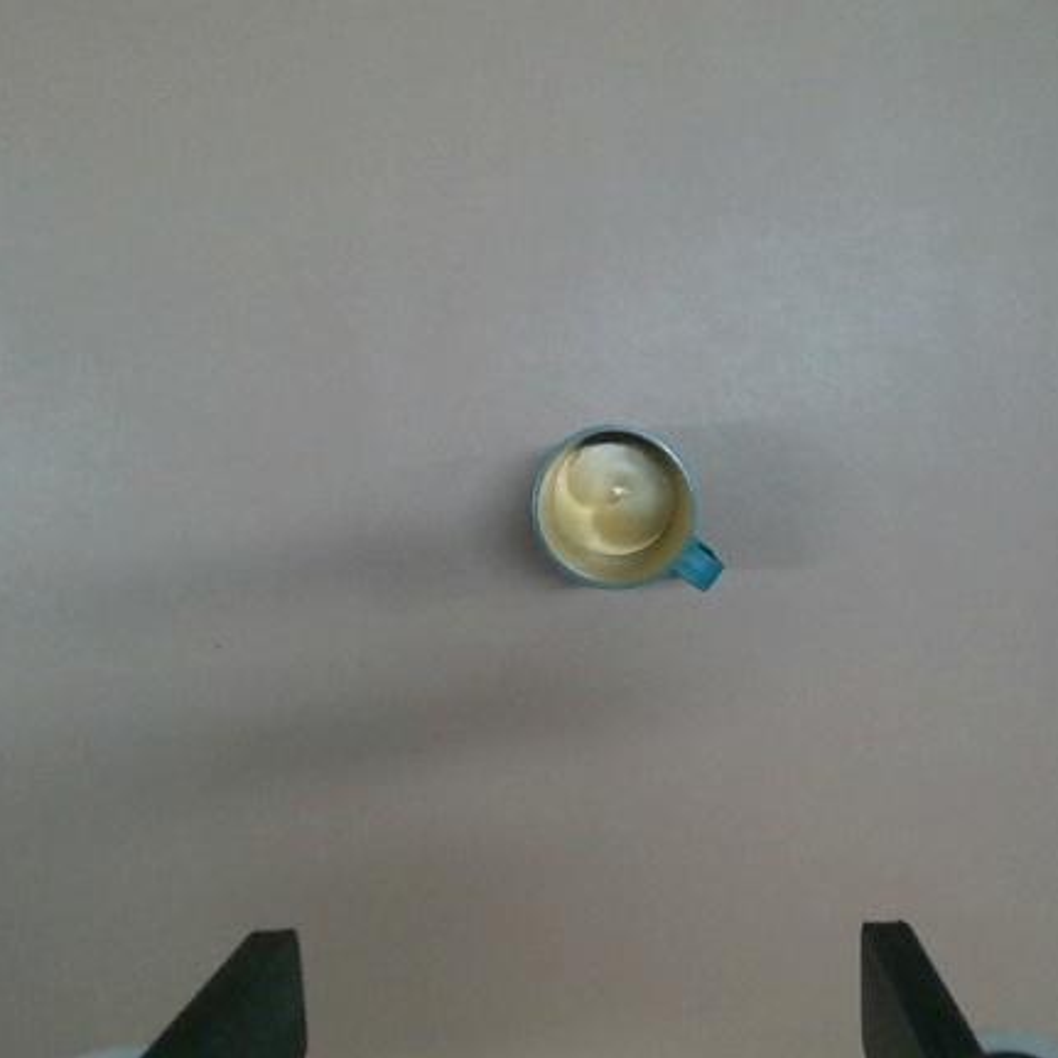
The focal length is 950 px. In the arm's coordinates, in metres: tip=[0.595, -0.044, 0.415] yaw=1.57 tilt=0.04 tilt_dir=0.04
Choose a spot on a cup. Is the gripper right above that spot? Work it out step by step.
Cup: pixel (614, 509)
Spot straight below the gripper: (622, 591)
Gap right in the picture ≈ -0.004 m
Gap up in the picture ≈ 0.044 m
Picture right, in the arm's axes = (cos(yaw), sin(yaw)) = (cos(1.57), sin(1.57)) = (0.001, 1.000)
Picture up, in the arm's axes = (-sin(yaw), cos(yaw)) = (-1.000, 0.001)
Move = gap right * picture right + gap up * picture up = -0.004 * (0.001, 1.000) + 0.044 * (-1.000, 0.001) = (-0.044, -0.004) m
Target = tip + move = (0.595, -0.044) + (-0.044, -0.004) = (0.551, -0.048) m
Distance to move = sqrt((-0.044)^2 + (-0.004)^2) = 0.044 m
Lined up (within 0.02 m)? 0.044 >= 0.02, so no
